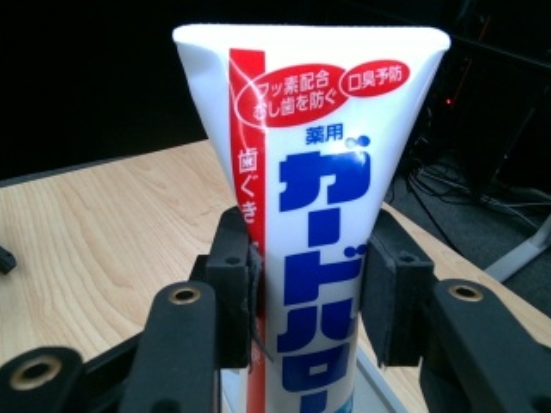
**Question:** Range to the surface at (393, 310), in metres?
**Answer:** Roughly 0.076 m.

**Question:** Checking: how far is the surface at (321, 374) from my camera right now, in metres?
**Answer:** 0.095 m from the camera.

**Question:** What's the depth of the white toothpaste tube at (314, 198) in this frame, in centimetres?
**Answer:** Its depth is about 7.8 cm.

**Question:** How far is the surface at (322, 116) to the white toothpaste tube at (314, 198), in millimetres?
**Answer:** I get 17 mm.

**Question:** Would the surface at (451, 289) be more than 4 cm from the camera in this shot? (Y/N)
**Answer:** Y

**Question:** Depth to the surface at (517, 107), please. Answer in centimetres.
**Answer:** 155.6 cm or so.

